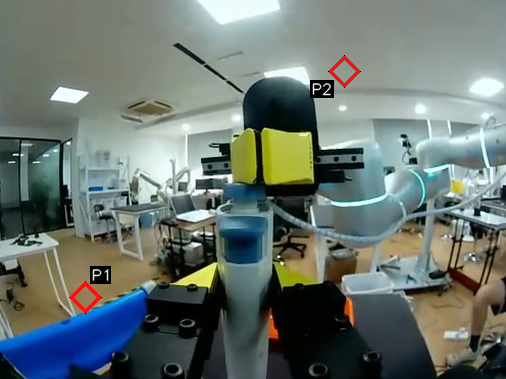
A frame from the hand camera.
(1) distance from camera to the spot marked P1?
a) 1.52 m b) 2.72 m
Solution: a)
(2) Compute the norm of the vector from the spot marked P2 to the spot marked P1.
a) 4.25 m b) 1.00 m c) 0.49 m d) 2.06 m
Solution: a)
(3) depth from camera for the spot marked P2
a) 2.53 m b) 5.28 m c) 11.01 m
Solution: a)
